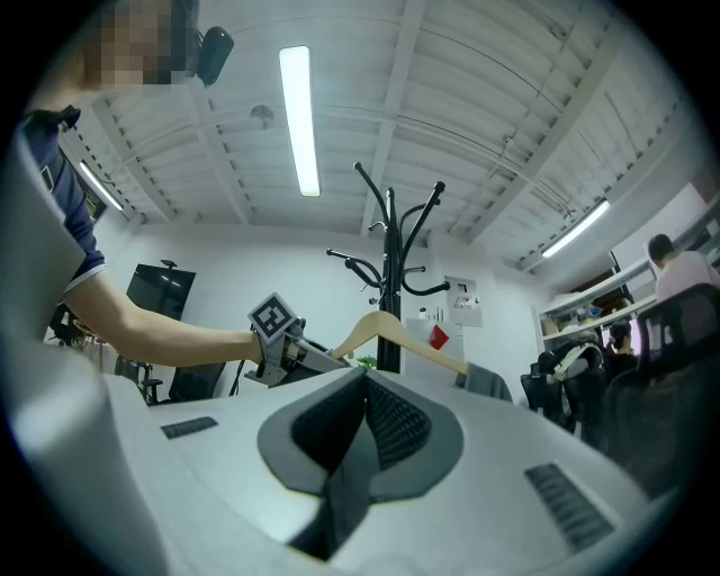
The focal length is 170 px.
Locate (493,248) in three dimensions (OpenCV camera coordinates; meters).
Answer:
(2.120, -0.626, 2.315)

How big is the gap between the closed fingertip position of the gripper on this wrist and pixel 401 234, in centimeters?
40.9

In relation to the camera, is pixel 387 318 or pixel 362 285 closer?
pixel 387 318

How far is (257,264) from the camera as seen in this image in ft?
6.004

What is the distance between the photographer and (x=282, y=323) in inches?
9.97

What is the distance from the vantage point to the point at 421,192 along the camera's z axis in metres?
1.704

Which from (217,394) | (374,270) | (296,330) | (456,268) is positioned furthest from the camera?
(456,268)

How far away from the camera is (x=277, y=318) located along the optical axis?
25.4cm

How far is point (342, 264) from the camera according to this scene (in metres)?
1.953

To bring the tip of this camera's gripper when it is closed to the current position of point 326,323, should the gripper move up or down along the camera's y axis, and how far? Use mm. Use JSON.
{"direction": "down", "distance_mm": 313}

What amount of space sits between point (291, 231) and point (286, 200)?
396 millimetres

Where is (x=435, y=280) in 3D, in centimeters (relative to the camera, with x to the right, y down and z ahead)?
(86.5, -7.2, 188.9)

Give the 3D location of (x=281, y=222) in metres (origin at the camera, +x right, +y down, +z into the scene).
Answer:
(-1.159, -0.943, 2.267)

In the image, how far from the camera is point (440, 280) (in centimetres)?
182.6

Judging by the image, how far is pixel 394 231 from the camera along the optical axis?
443mm

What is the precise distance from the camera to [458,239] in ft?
7.032

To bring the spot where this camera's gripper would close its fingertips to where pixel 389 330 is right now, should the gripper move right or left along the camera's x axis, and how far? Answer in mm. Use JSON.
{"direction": "right", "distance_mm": 60}

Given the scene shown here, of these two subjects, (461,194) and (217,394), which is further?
(461,194)

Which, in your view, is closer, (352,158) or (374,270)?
(374,270)

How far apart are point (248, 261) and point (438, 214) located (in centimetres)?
241.0

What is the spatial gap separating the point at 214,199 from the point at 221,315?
168.2 cm

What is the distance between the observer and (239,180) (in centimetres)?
161.4

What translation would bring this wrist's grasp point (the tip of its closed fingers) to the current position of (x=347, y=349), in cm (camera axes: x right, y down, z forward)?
(-1.9, 5.8, 18.7)

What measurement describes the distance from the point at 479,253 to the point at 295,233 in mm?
2534

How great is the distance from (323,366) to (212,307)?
2.079 metres

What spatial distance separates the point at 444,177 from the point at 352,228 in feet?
4.298

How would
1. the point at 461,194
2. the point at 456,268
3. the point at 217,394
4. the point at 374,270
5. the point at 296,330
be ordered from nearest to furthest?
the point at 296,330 < the point at 374,270 < the point at 217,394 < the point at 461,194 < the point at 456,268
